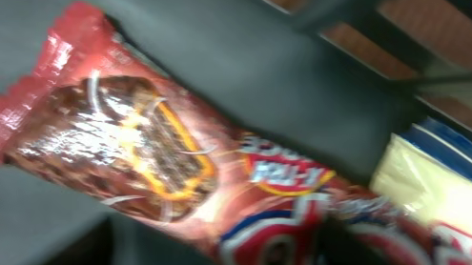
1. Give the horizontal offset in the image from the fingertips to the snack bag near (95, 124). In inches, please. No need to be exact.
Left: 1 in
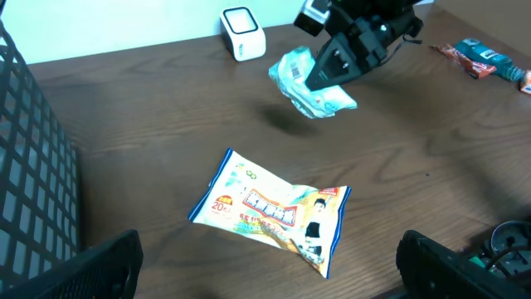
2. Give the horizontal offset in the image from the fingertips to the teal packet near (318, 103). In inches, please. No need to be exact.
Right: 3 in
